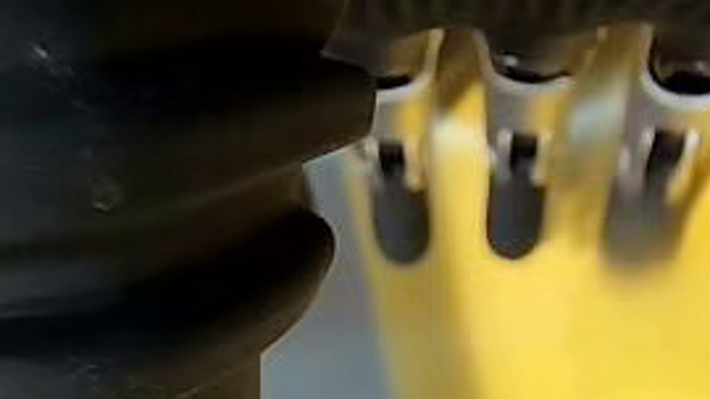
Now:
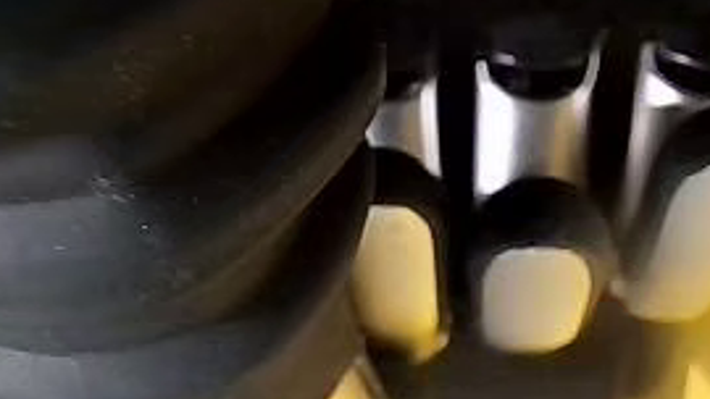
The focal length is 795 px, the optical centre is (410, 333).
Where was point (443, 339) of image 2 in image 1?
moved
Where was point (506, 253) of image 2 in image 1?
moved
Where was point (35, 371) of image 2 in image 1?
moved
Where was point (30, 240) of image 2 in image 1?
moved
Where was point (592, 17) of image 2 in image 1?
on the gripper
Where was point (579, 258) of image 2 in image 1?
moved
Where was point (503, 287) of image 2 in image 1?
moved
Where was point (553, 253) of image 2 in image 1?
moved
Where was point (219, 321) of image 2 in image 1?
on the gripper
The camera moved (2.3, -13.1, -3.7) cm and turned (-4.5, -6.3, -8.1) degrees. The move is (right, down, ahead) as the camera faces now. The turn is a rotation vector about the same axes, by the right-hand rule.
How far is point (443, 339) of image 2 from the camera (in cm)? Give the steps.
Match in image 1: it moved, so can't triangulate
Depth ~ 10.5 cm
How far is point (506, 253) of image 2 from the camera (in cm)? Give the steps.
Match in image 1: it moved, so can't triangulate
Depth ~ 8.9 cm
